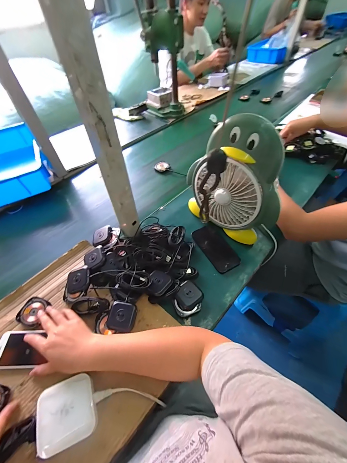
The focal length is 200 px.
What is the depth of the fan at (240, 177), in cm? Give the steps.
Opposite edges: (243, 113), (244, 243)
True size ≈ 33.1 cm
Apparent size = √((244 − 243)² + (243 − 113)²) = 130 px
Distance = focal length × true size / apparent size = 200 × 33.1 / 130 = 50.9 cm
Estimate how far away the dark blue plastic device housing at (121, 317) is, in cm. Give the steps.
Opposite edges: (126, 302), (117, 332)
True size ≈ 6.8 cm
Apparent size = √((126 − 117)² + (332 − 302)²) = 31 px
Distance = focal length × true size / apparent size = 200 × 6.8 / 31 = 43.9 cm
